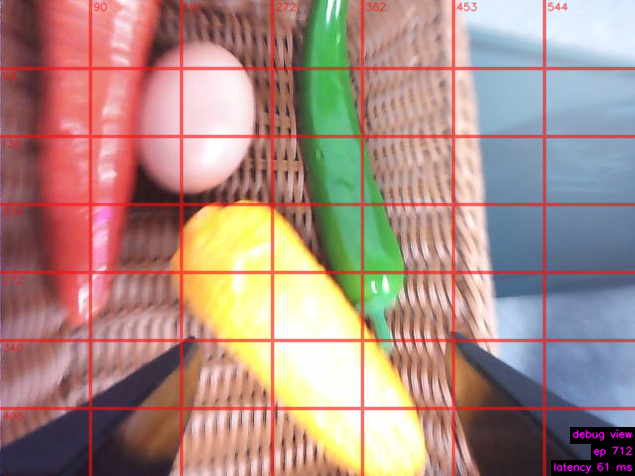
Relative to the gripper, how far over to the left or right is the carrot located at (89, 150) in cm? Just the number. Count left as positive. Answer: 8.1
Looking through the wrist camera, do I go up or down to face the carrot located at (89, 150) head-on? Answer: up
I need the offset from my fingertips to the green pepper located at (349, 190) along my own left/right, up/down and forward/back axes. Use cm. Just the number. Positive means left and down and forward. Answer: [-0.9, -2.3, 8.3]
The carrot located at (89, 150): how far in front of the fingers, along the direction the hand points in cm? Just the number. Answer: 4.9
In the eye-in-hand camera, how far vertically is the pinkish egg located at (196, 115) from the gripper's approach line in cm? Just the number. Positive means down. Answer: -5.6
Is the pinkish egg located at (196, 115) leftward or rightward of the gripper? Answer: left
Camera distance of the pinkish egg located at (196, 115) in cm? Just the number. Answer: 16.2
